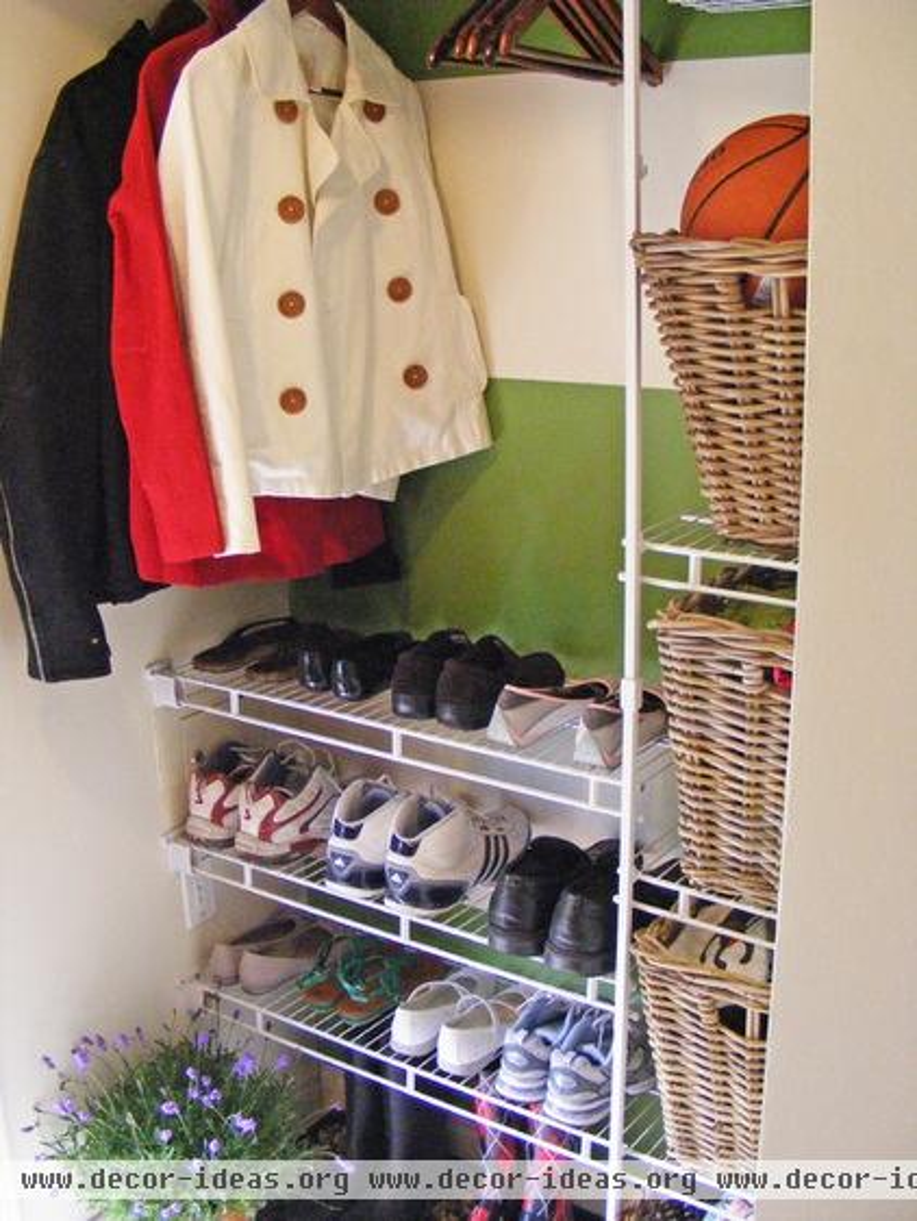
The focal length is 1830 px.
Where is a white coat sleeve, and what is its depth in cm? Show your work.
Pixel: (203, 298)
Endpoints: (181, 81), (237, 550)
Size in the image = √((237 − 181)² + (550 − 81)²) = 472 px
Real size ≈ 63.2 cm
Depth = focal length × real size / size in the image = 1830 × 63.2 / 472 = 245.0 cm
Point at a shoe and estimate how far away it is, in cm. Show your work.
Pixel: (448, 852)
Endpoints: (385, 878), (526, 817)
Size in the image = √((526 − 385)² + (878 − 817)²) = 154 px
Real size ≈ 22.2 cm
Depth = focal length × real size / size in the image = 1830 × 22.2 / 154 = 263.8 cm
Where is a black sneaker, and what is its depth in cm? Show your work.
Pixel: (487, 681)
Endpoints: (437, 702), (550, 655)
Size in the image = √((550 − 437)² + (702 − 655)²) = 122 px
Real size ≈ 17.3 cm
Depth = focal length × real size / size in the image = 1830 × 17.3 / 122 = 259.5 cm
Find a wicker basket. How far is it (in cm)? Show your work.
Pixel: (726, 746)
Endpoints: (711, 598), (742, 898)
Size in the image = √((742 − 711)² + (898 − 598)²) = 302 px
Real size ≈ 37.2 cm
Depth = focal length × real size / size in the image = 1830 × 37.2 / 302 = 225.4 cm
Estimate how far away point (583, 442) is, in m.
2.683
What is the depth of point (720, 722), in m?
2.251
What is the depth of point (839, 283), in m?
2.013
